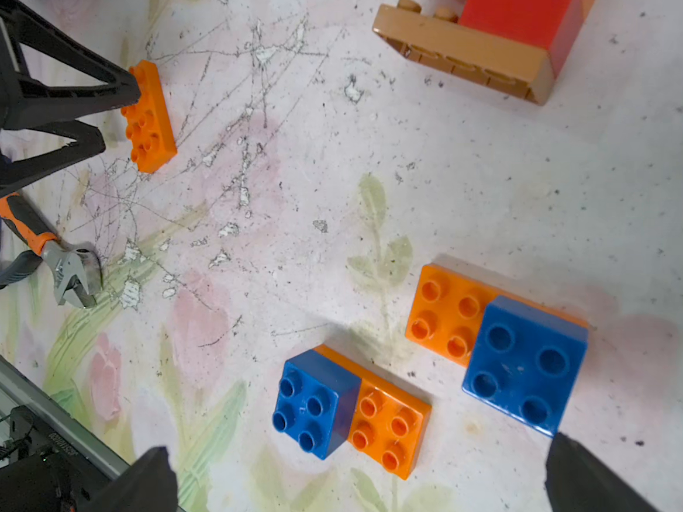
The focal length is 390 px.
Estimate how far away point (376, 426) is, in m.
0.18
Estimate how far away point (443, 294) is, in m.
0.16
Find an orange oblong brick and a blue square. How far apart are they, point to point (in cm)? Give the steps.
Orange oblong brick: pixel (392, 416), depth ≈ 17.6 cm
Blue square: pixel (529, 350), depth ≈ 12.9 cm
Offset across the image ≈ 5.7 cm
Depth offset = 17.6 − 12.9 = 4.7 cm
Straight-line distance = √(offset across the image² + depth offset²) = √(5.7² + 4.7²) = 7.4 cm
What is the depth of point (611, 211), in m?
0.14
